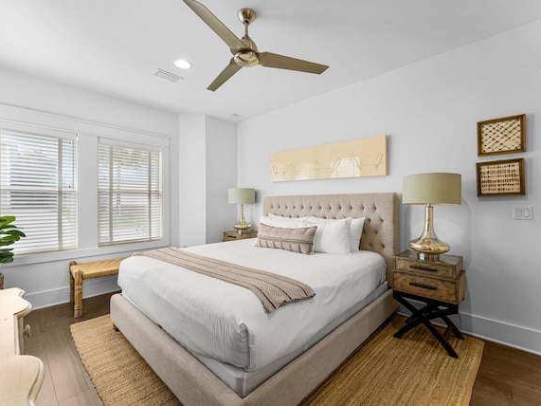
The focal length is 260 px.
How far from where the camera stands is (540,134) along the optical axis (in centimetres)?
211

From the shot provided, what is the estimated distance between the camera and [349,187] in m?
3.34

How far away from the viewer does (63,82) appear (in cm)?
334

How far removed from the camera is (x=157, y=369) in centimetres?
174

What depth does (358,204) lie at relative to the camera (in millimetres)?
3085

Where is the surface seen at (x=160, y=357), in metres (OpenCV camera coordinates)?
(-0.70, 0.98, 1.70)

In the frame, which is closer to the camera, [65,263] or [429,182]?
[429,182]

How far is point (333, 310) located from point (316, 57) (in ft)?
7.85

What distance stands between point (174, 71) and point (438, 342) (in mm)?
3810

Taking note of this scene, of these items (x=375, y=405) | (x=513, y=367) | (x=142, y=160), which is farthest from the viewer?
(x=142, y=160)

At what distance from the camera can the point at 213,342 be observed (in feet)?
4.55

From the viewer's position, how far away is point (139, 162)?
4118 millimetres

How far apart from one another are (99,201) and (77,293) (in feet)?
4.18

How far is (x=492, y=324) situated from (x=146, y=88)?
4605 millimetres

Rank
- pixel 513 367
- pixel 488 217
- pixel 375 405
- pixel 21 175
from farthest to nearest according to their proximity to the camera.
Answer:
pixel 21 175
pixel 488 217
pixel 513 367
pixel 375 405

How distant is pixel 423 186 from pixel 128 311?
270cm

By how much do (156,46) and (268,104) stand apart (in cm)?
179

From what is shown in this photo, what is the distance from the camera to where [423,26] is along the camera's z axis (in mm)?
2190

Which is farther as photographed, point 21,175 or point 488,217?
point 21,175

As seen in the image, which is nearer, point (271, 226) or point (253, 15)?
point (253, 15)

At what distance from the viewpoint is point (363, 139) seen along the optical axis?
3128mm

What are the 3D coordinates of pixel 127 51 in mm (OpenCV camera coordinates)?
(-1401, -1485, 2629)

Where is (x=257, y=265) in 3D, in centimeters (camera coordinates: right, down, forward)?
(-11, 53, 224)
